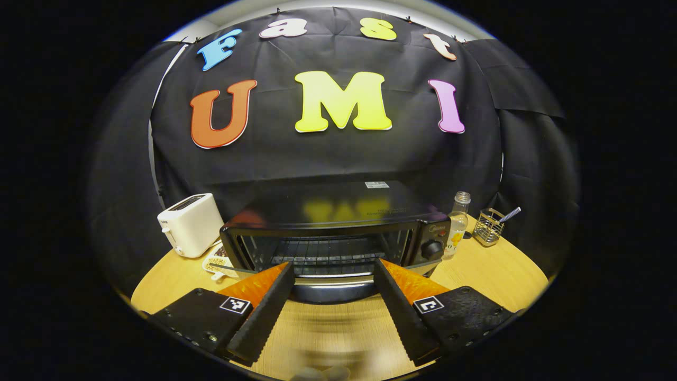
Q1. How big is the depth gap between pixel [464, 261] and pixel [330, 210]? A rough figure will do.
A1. 0.06 m

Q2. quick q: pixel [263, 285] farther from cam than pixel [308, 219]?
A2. no

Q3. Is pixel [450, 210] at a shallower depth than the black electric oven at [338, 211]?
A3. no

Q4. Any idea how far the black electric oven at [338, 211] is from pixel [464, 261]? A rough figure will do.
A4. 0.35 m

